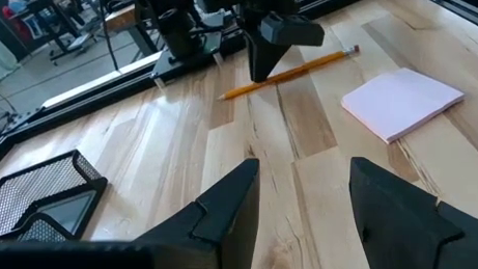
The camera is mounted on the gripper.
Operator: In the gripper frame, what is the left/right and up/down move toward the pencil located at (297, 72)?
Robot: It's 1 centimetre to the right and 4 centimetres down.
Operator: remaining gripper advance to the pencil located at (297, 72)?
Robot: The pencil located at (297, 72) is 33 centimetres ahead.
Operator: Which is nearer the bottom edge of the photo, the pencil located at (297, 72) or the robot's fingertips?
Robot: The robot's fingertips are closer to the bottom edge than the pencil located at (297, 72).
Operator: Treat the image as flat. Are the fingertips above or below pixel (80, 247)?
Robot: The fingertips appear above pixel (80, 247) in the image.
